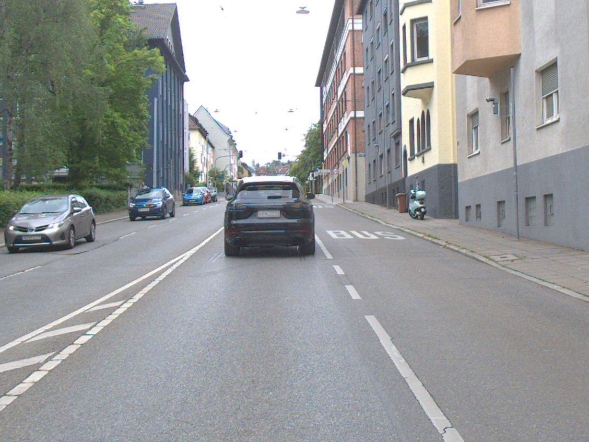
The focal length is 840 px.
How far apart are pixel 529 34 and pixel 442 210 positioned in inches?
530

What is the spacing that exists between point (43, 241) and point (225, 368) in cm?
1676

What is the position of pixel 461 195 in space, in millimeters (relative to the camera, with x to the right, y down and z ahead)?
(5848, -839, 29392)

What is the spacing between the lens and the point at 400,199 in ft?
136

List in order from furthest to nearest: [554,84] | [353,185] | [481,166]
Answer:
[353,185]
[481,166]
[554,84]

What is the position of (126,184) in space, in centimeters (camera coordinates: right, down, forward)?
(-1186, -250, 5971)

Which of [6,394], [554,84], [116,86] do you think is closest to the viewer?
[6,394]

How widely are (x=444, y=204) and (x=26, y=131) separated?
19950 millimetres

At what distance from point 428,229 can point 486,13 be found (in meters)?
7.74

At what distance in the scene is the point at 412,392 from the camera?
6600mm

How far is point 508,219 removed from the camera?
76.6 ft

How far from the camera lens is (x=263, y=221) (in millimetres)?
17149

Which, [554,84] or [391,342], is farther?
[554,84]

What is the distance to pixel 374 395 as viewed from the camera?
21.6ft

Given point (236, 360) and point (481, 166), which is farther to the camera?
point (481, 166)

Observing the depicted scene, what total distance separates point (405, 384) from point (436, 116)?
28571 mm

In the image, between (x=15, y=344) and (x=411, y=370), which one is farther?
(x=15, y=344)

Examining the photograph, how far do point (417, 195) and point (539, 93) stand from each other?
44.5 ft

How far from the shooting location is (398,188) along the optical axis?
149 feet

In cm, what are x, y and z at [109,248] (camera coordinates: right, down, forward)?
(-497, 71, 2281)

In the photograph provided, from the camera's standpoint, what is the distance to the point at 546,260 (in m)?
16.6

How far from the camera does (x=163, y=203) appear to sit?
41539 mm

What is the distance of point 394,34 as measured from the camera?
147 ft
